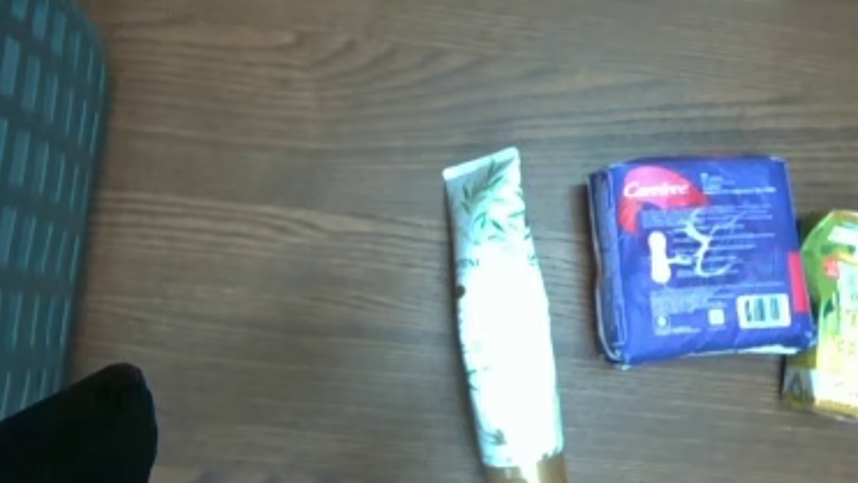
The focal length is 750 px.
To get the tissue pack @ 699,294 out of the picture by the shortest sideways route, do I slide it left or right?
Right.
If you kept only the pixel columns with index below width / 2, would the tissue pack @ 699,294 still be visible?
No.
